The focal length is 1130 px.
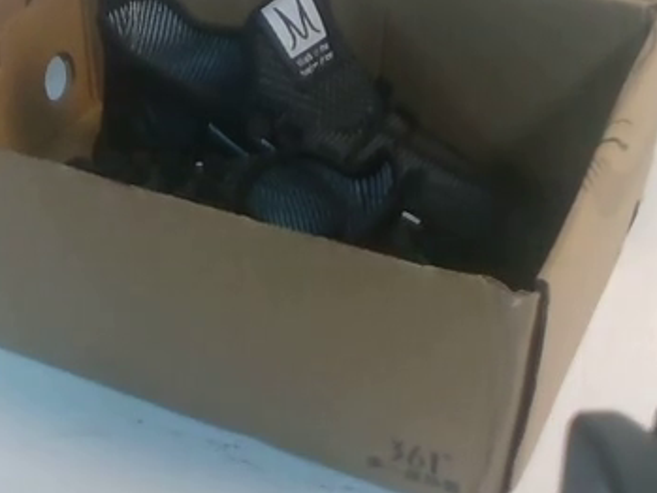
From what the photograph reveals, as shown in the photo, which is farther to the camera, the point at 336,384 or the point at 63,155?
the point at 63,155

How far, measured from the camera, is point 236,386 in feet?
1.519

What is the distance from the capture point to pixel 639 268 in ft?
1.942

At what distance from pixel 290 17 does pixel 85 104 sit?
18.1 cm

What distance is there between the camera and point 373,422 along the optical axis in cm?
44.3

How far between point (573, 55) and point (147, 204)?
9.40 inches

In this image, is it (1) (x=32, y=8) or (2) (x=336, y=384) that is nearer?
(2) (x=336, y=384)

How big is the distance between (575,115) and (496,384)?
0.206 metres

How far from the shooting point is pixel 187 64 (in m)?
0.559

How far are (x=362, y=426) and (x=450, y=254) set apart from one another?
11.2 cm

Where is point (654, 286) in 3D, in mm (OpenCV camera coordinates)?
(158, 20, 581)

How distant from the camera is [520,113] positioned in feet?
1.907

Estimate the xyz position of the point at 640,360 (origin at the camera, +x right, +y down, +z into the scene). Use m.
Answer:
(0.142, 0.053, 0.540)

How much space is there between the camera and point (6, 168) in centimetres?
43.3

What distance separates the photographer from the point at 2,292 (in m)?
0.487

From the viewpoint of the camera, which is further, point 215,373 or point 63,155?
point 63,155

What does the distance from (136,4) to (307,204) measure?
0.153m

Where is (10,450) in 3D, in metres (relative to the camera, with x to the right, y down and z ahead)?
(-0.135, 0.087, 0.469)

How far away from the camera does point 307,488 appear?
0.465 m

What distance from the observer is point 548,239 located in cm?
54.9

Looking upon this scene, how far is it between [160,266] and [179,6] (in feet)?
0.619
